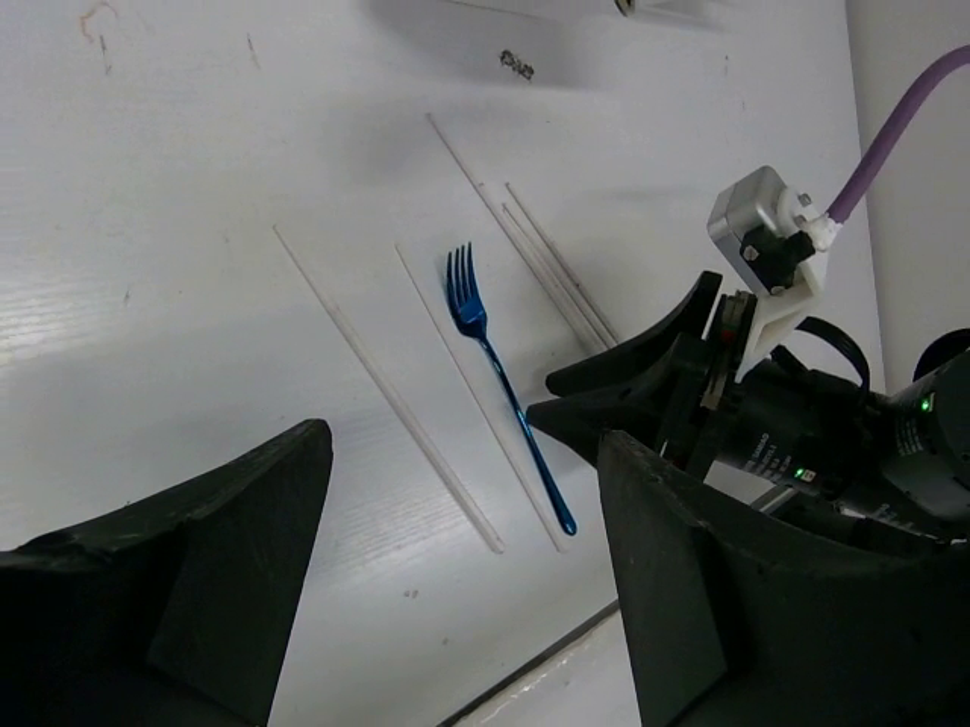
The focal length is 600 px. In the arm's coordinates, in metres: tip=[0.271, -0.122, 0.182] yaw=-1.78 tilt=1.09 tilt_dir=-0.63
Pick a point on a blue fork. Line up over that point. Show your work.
Blue fork: pixel (466, 306)
Going straight down, the gripper lands at: (254, 419)
Offset right in the picture: about 0.121 m
Offset up in the picture: about 0.067 m
Picture right, in the arm's axes = (cos(yaw), sin(yaw)) = (cos(-1.78), sin(-1.78)) = (-0.208, -0.978)
Picture up, in the arm's axes = (-sin(yaw), cos(yaw)) = (0.978, -0.208)
Move = offset right * picture right + offset up * picture up = 0.121 * (-0.208, -0.978) + 0.067 * (0.978, -0.208) = (0.040, -0.132) m
New position = tip + move = (0.271, -0.122) + (0.040, -0.132) = (0.311, -0.254) m
Length of the move = sqrt(0.040^2 + (-0.132)^2) = 0.138 m
Lined up before moving (within 0.02 m)? 0.138 >= 0.02, so no
